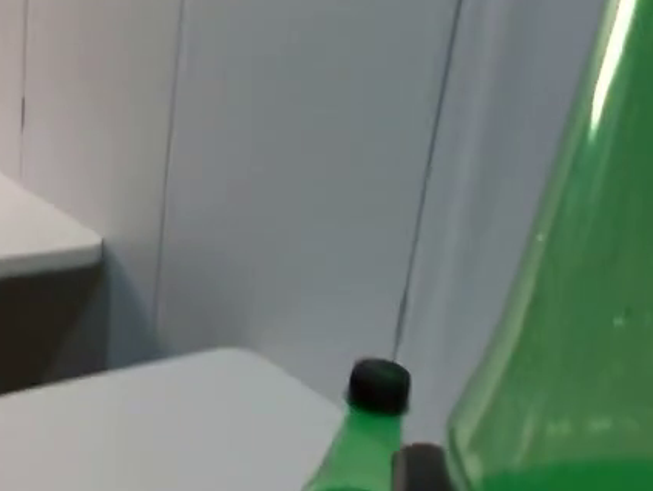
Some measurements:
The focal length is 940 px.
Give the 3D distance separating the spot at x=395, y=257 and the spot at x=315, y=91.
~0.185 metres
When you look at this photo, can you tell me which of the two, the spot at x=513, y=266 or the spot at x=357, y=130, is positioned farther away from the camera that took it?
The spot at x=357, y=130
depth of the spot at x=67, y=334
~1.334 metres
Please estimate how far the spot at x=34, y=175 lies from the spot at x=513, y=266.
~0.881 metres
